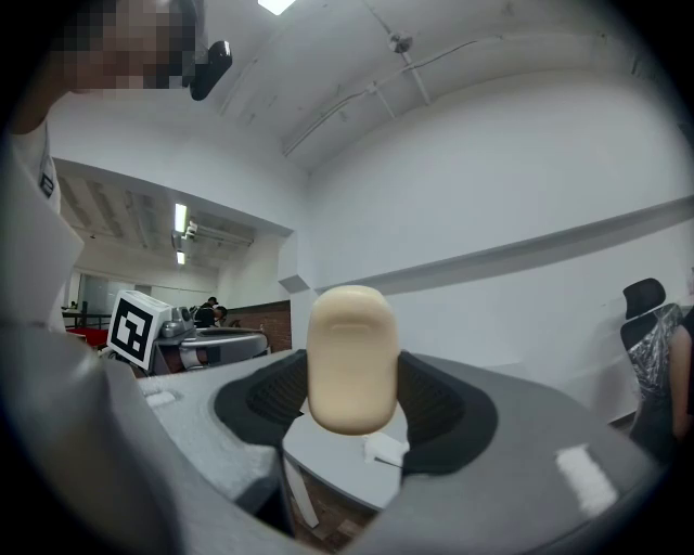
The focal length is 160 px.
Could you estimate how far the spot at <293, 326> is from the camera, in centimeters?
=> 157.1cm.
Need to know if the spot at <373, 355> is further from the camera than the spot at <229, 245>.
=> Nope
what depth is the spot at <235, 254> at
Measure in centimeters.
=> The spot at <235, 254> sits about 353.8cm away.
Which is closer to the camera if you compare the spot at <426, 254> and the spot at <287, 403>?
=> The spot at <287, 403>.
Estimate how far from the lens the spot at <244, 194> is. Measure in centimeters.
=> I'd estimate 116.2cm.
Now find how far the spot at <426, 254> is from the spot at <235, 254>. Measure in centimeters.
=> Best guess: 423.9cm.
